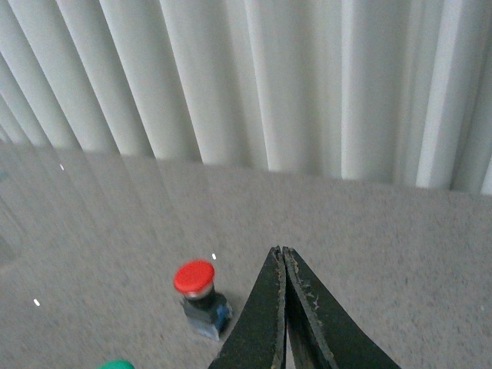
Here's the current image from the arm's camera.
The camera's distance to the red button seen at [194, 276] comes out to 10.8 inches.
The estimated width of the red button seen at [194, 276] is 1.5 inches.
